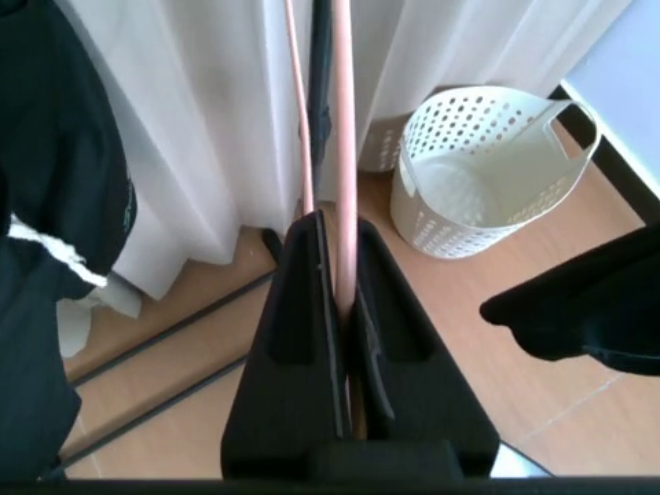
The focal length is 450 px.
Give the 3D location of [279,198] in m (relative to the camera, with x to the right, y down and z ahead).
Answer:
(-0.119, -0.114, 1.054)

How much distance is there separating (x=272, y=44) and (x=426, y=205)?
20.70 inches

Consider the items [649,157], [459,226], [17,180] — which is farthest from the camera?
[649,157]

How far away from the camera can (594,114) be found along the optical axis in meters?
1.43

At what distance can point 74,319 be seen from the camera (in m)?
1.08

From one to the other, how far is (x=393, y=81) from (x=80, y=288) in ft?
2.54

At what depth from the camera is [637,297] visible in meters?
0.47

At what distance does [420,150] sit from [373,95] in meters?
0.52

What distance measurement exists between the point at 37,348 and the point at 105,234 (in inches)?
6.14

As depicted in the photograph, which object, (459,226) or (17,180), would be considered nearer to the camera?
(17,180)

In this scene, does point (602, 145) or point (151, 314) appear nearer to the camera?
point (151, 314)

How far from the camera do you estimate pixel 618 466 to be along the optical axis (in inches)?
46.76

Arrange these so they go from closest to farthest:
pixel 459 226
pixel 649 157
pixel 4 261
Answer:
pixel 4 261 < pixel 459 226 < pixel 649 157

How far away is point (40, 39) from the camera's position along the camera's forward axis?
364mm

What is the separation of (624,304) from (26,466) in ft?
2.21

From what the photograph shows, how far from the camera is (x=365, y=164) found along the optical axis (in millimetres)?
1336

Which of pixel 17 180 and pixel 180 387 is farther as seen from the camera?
pixel 180 387

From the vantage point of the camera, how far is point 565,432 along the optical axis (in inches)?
47.89

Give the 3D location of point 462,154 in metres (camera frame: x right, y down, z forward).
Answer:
(0.398, -0.281, 1.397)

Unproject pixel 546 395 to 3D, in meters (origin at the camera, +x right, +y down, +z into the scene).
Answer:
(0.578, 0.397, 1.244)

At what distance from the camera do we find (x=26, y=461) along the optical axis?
18.95 inches

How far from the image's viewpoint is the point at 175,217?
93.5 cm

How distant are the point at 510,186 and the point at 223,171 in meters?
0.82
